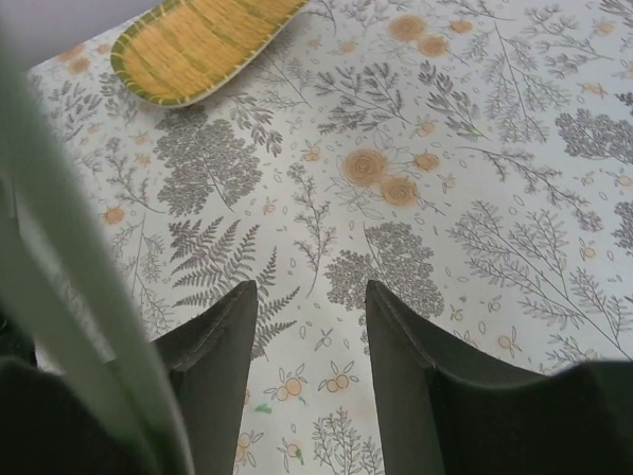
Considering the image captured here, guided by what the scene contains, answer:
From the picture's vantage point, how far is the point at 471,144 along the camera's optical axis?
37.1 cm

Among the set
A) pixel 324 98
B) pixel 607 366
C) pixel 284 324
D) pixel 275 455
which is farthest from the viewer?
pixel 324 98

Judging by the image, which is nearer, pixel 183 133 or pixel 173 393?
pixel 173 393

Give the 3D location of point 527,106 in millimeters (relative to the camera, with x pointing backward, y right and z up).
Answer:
(-378, 192, 119)

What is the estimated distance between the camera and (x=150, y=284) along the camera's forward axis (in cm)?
36.9

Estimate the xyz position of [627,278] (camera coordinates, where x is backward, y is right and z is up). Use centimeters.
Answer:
(-30.0, 22.6, -3.0)

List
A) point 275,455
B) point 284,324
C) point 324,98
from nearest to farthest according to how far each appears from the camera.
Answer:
point 275,455
point 284,324
point 324,98

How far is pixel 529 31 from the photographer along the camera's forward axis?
414 millimetres

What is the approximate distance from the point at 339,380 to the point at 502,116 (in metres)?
0.273

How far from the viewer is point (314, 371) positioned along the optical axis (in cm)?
31.2

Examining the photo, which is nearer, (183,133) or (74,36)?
(183,133)

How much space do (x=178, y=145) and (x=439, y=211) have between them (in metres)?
0.271

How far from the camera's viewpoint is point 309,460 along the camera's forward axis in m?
0.287

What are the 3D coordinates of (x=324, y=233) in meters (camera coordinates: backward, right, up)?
(-0.360, 0.007, 0.003)

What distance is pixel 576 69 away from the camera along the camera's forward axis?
38.5cm

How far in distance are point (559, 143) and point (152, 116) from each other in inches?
16.06

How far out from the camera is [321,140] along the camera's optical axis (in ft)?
1.320

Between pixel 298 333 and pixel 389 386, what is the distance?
0.755 feet

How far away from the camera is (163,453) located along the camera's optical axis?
6.2cm

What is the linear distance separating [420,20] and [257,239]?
11.73 inches

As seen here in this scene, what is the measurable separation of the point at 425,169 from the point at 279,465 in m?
0.264

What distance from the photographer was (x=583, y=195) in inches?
13.09

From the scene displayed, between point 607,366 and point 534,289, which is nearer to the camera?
point 607,366
